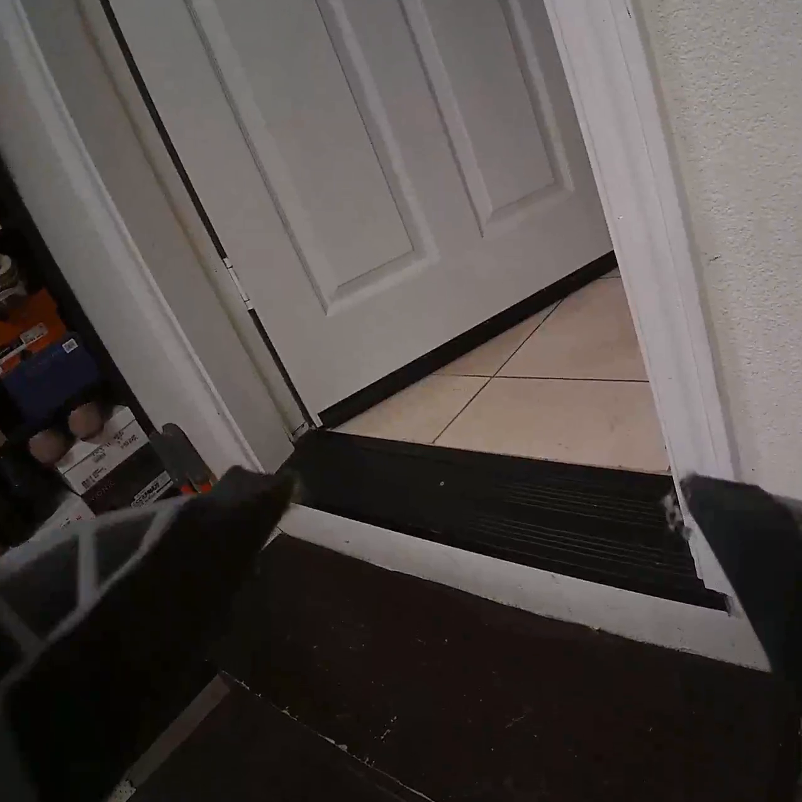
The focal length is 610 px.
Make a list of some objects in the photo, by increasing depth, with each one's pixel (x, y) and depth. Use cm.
- sneaker: [49, 445]; 112.2 cm
- sneaker: [85, 420]; 117.5 cm

